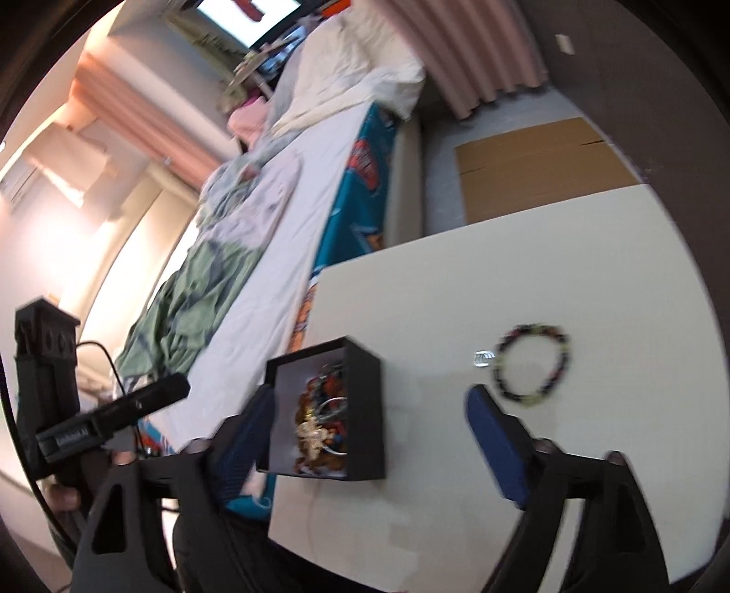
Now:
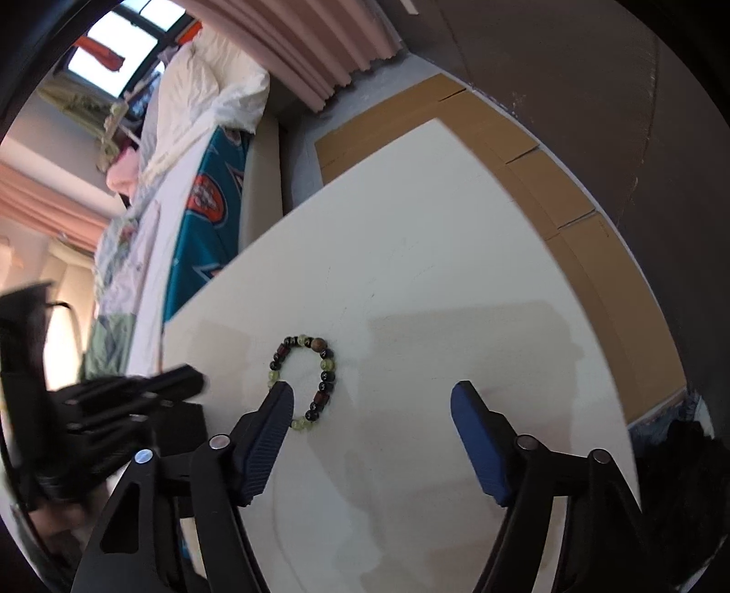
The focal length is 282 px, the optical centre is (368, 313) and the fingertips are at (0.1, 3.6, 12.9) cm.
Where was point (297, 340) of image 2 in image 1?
[531, 327]
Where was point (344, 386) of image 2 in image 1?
[581, 371]
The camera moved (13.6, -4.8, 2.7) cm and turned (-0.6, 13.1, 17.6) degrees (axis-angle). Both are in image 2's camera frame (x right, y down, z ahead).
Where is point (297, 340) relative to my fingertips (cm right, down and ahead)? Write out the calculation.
Match in image 1: (531, 327)
Lens distortion: too large to triangulate
Depth by eye ≈ 19.2 cm
Right of the camera ≈ -5.0 cm
Down from the camera ≈ 1.8 cm
From the fingertips = (right, down, depth) - fingertips = (-5.0, 1.8, 19.2) - (0.1, 3.6, 12.9) = (-5.1, -1.8, 6.3) cm
Between the fingers? no
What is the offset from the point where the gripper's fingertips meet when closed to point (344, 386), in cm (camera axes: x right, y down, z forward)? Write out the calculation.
Match in image 1: (581, 371)
Lens distortion: too large to triangulate
Depth by eye ≈ 16.8 cm
Right of the camera = (x - centre x) · depth / focal length = (344 - 368) · 16.8 / 282 = -1.4 cm
Down from the camera = (y - centre y) · depth / focal length = (386 - 313) · 16.8 / 282 = 4.3 cm
From the fingertips = (right, down, depth) - fingertips = (-1.4, 4.3, 16.8) - (0.1, 3.6, 12.9) = (-1.5, 0.7, 3.9) cm
Between the fingers? no
